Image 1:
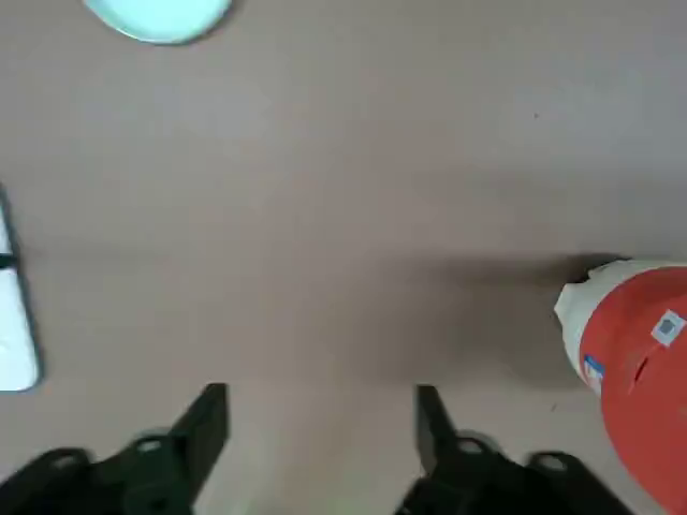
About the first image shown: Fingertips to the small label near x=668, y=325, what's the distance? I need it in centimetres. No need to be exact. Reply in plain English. The fingertips are 36 cm from the small label near x=668, y=325.
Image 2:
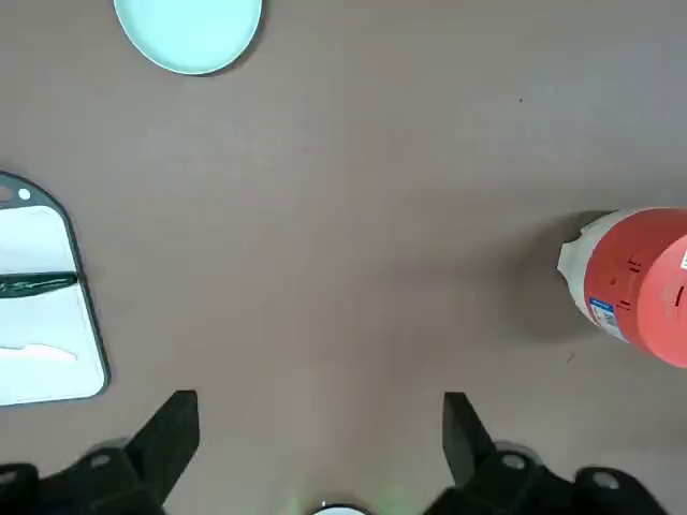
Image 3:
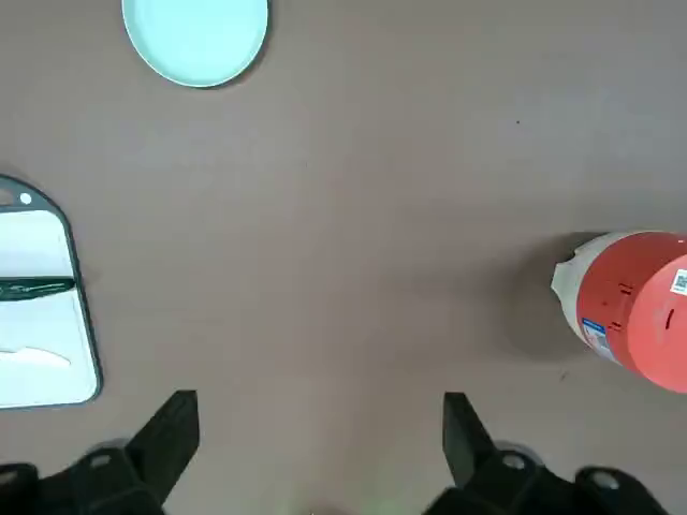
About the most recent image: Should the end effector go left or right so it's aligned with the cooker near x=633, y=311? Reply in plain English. Right, judging by the image.
